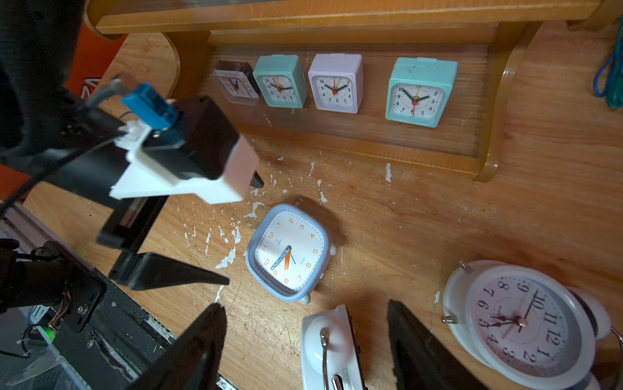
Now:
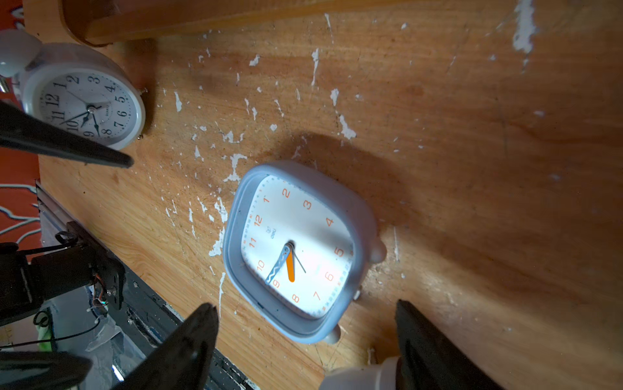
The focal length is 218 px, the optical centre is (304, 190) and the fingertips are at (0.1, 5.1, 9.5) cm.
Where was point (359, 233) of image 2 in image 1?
[327, 241]
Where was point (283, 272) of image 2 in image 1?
[281, 265]
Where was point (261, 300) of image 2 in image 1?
[266, 279]
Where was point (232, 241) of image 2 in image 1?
[254, 244]
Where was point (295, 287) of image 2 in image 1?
[287, 273]
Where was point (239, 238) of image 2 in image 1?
[256, 245]
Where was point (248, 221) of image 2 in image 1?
[264, 235]
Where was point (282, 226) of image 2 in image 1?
[285, 238]
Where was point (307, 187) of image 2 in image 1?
[305, 217]
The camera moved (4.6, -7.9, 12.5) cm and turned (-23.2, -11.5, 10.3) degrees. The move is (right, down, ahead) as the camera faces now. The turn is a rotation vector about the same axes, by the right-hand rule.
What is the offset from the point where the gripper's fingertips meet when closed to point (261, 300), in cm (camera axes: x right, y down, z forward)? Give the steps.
Match in image 1: (266, 279)
Lens distortion: small
Corrected for the turn = (266, 279) rotated by (23.2, 11.5, -10.3) degrees = (319, 187)
Disparity in y = 187 - 300 = -113 px
Pixels from centre = 187 - 190 = -3 px
Depth = (focal length * move down - pixels from centre * move ahead) / disparity = (218 * (-7.9) - (-3) * 12.5) / (-113) = (-1722.2 - (-37.5)) / (-113) = -1684.7 / (-113) = 14.9 cm
Right of the camera ≈ -3.0 cm
Down from the camera ≈ 7.0 cm
From the fingertips = (right, down, depth) - fingertips = (-3.0, 7.0, 14.9) - (0.1, 5.1, 9.5) = (-3.1, 1.9, 5.4) cm
Would closing now pinch that exact spot? no
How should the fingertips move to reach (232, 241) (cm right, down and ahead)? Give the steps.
Match in image 1: (254, 244)
Lens distortion: small
Corrected for the turn = (254, 244) rotated by (23.2, 11.5, -10.3) degrees = (302, 158)
Disparity in y = 158 - 241 = -83 px
Pixels from centre = 158 - 190 = -32 px
Depth = (focal length * move down - pixels from centre * move ahead) / disparity = (218 * (-7.9) - (-32) * 12.5) / (-83) = (-1722.2 - (-400)) / (-83) = -1322.2 / (-83) = 15.9 cm
Right of the camera ≈ -5.3 cm
Down from the camera ≈ 3.5 cm
From the fingertips = (right, down, depth) - fingertips = (-5.3, 3.5, 15.9) - (0.1, 5.1, 9.5) = (-5.4, -1.6, 6.4) cm
Would closing now pinch that exact spot? no
